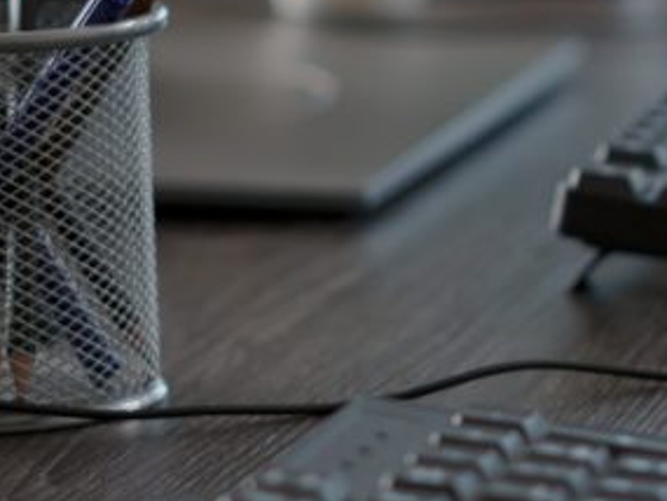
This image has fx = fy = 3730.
Question: What depth does the camera see the monitor stand at in feet?
Answer: About 4.1 ft.

